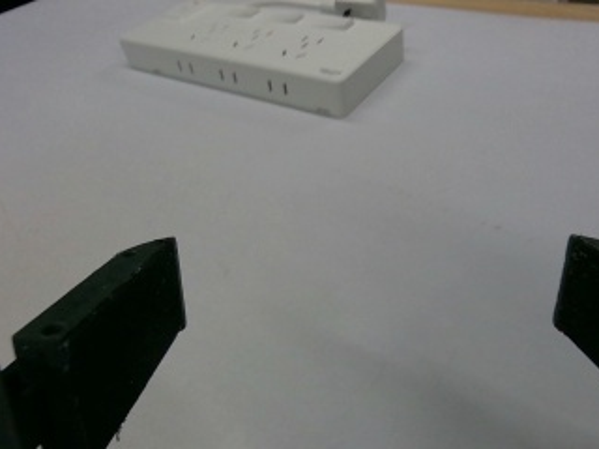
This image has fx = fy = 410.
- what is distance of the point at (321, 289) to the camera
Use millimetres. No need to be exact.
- 164 mm
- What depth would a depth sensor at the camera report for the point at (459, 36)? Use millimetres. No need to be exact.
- 307 mm
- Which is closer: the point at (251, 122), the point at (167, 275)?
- the point at (167, 275)
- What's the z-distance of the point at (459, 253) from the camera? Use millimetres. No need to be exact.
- 165 mm
